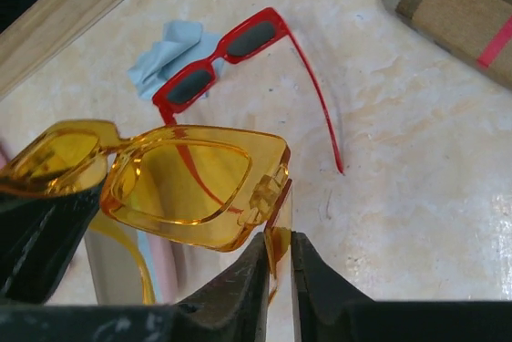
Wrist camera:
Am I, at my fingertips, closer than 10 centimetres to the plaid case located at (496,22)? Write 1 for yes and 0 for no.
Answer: 0
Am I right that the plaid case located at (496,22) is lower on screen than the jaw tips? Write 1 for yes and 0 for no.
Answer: 0.
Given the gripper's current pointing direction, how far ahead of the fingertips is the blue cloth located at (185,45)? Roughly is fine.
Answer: Estimated 0.27 metres.
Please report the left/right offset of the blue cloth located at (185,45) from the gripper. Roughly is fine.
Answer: My estimate is 0.10 metres to the left.
